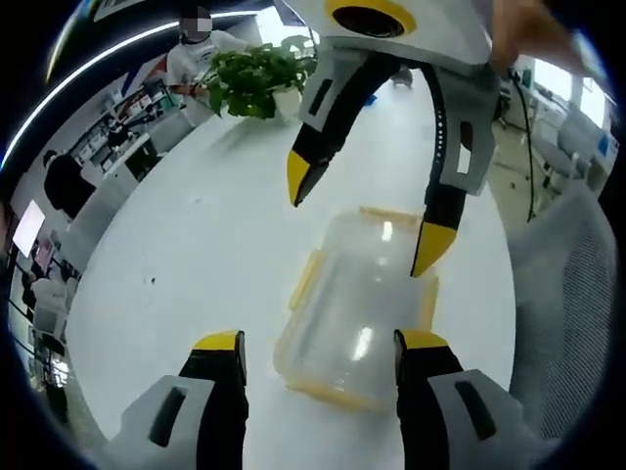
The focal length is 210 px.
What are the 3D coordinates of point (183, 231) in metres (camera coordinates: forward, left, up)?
(0.362, 0.279, 0.006)

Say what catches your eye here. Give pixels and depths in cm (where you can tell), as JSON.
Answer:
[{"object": "potted plant", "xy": [256, 80], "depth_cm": 41.1}, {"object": "clear food container", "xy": [357, 308]}, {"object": "white table", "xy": [177, 255], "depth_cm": 32.7}]

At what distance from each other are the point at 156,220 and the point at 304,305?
45.8 cm

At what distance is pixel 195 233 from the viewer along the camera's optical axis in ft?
1.15

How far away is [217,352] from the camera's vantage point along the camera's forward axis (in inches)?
3.05

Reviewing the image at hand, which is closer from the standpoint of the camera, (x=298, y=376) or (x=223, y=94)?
(x=298, y=376)

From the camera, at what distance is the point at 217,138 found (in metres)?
0.65

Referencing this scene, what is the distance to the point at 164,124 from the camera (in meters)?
1.74

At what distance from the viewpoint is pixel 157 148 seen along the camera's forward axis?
70.28 inches

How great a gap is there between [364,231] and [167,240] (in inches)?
15.52

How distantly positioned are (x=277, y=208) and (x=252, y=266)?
112mm

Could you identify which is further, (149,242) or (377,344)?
(149,242)

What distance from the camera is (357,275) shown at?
248mm

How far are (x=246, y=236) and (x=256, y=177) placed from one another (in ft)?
0.52

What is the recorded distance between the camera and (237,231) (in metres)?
0.33

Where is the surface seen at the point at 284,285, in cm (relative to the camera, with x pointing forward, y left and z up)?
(25.7, 4.5, -6.5)

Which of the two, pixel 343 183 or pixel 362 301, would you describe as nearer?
pixel 362 301

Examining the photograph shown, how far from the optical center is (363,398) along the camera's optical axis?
0.16 meters
